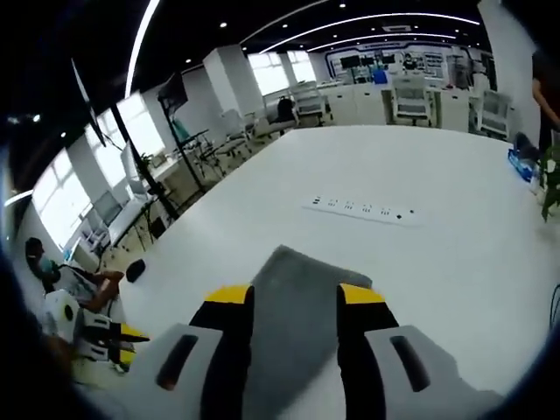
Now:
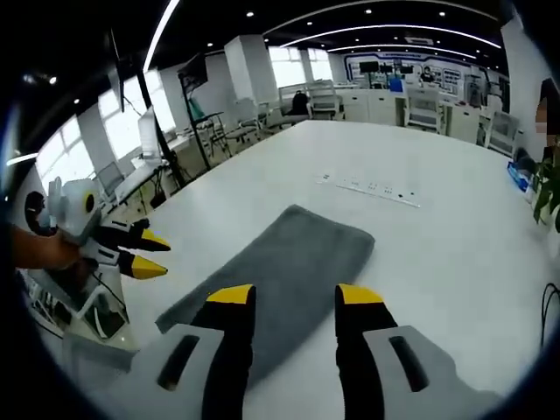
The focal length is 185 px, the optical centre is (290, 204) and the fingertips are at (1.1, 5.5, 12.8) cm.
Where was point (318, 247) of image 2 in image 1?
[313, 294]
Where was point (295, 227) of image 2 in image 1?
[286, 273]
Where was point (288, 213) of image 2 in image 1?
[277, 258]
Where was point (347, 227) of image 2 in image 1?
[342, 270]
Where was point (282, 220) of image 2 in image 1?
[271, 266]
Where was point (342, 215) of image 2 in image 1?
[336, 250]
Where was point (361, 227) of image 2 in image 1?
[358, 267]
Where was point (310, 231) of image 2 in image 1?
[302, 277]
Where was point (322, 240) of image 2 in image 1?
[316, 286]
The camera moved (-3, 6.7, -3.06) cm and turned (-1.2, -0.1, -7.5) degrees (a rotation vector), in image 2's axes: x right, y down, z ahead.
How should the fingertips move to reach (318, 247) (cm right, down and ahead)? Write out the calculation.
Same point in image 1: (313, 294)
Lens distortion: too large to triangulate
Depth by eye ≈ 29.9 cm
Right of the camera ≈ 4.8 cm
Down from the camera ≈ 7.2 cm
Offset = (right, down, depth) - fingertips = (4.8, 7.2, 29.9) - (1.1, 5.5, 12.8) = (3.7, 1.7, 17.1) cm
Between the fingers? no
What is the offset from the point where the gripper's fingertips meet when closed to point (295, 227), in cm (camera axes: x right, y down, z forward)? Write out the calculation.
Same point in image 1: (286, 273)
Lens distortion: too large to triangulate
Depth by eye ≈ 34.7 cm
Right of the camera = (x - centre x) * depth / focal length = (295 - 290) * 34.7 / 185 = 0.9 cm
Down from the camera = (y - centre y) * depth / focal length = (227 - 204) * 34.7 / 185 = 4.3 cm
Offset = (right, down, depth) - fingertips = (0.9, 4.3, 34.7) - (1.1, 5.5, 12.8) = (-0.2, -1.2, 21.9) cm
Between the fingers? no
